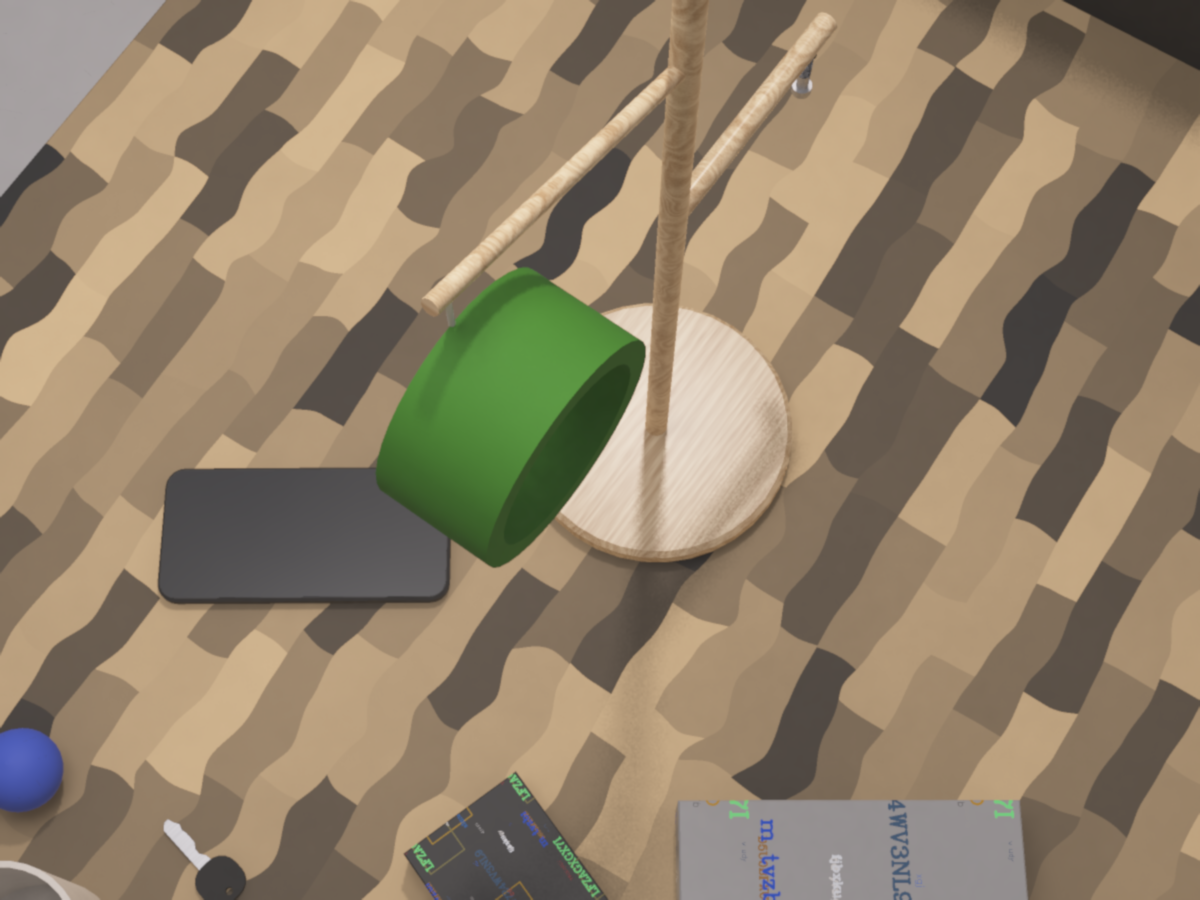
Question: Depth estimate for the ball seen at 28,769, please. In inches, please. Answer in JSON.
Answer: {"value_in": 35.2}

Question: How far does the key seen at 211,869 lie from the point of view of this shot? In inches, please. Answer in JSON.
Answer: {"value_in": 36.0}

Question: How far off is the key seen at 211,869 from pixel 425,336? In inches, please. Answer in JSON.
Answer: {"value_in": 12.6}

Question: Which has the lower depth value, pixel 741,895 or pixel 425,336? Answer in JSON.
Answer: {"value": "pixel 741,895"}

Question: Find which of pixel 450,356 and the phone seen at 295,539 lies farther from the camera. Answer in JSON.
Answer: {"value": "phone seen at 295,539"}

Question: What depth would a depth sensor at the camera report for pixel 943,492? In inches, please. Answer in JSON.
Answer: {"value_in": 38.9}

Question: Tell me how far into the scene pixel 918,303 sits, measured from the camera. In inches, please. Answer in JSON.
Answer: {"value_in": 40.5}

